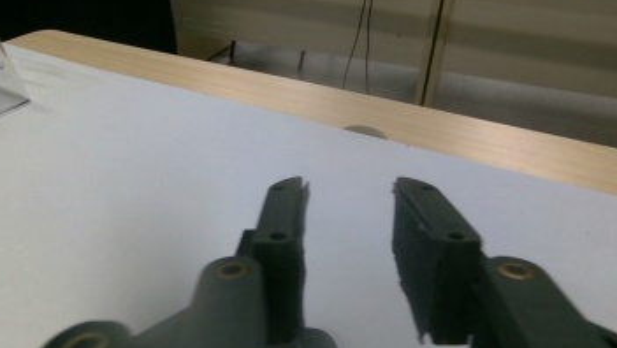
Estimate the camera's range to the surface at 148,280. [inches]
8.5
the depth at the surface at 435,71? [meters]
1.422
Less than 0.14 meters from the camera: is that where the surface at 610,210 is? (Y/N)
N
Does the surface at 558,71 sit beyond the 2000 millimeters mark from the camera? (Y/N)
N
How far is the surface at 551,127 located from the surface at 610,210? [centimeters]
155.8
